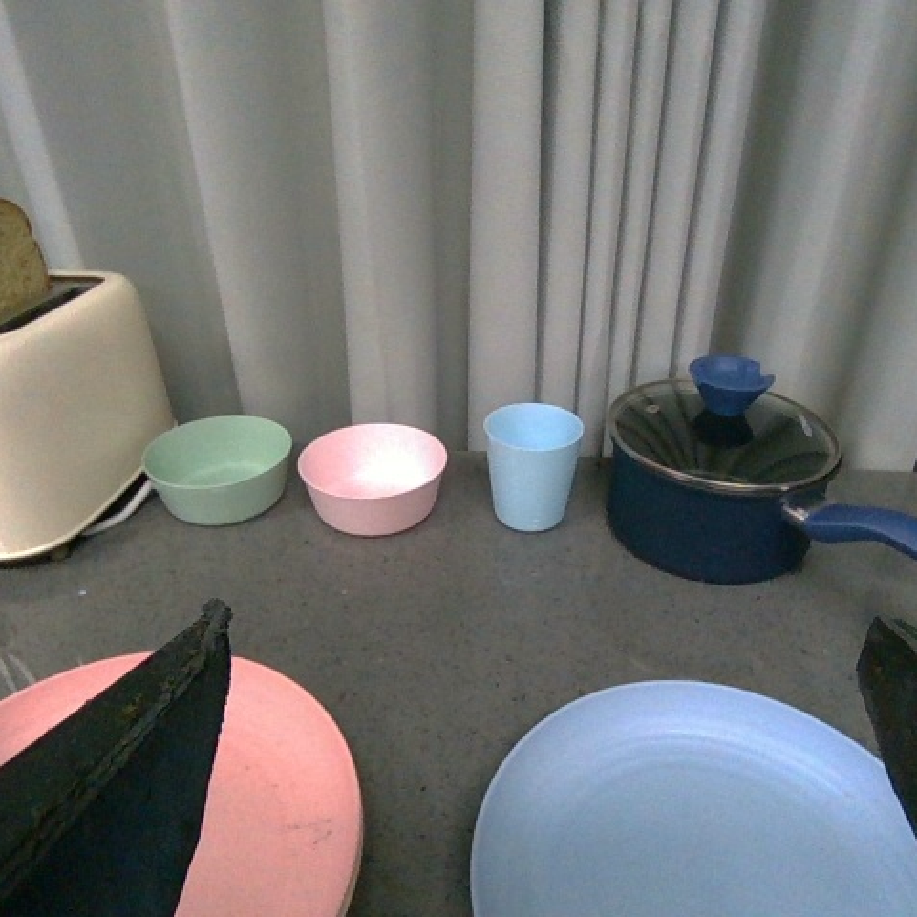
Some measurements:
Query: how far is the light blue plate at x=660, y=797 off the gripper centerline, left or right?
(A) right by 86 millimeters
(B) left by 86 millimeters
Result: A
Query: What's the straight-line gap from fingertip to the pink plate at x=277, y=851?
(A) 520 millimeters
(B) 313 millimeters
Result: B
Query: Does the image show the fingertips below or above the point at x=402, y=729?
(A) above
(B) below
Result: A
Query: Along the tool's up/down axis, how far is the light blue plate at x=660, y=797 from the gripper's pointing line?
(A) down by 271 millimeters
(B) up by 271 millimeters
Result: A
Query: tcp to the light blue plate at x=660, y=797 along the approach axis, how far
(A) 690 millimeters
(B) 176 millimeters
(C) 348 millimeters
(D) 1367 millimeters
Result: B
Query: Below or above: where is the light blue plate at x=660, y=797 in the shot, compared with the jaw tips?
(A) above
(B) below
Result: B
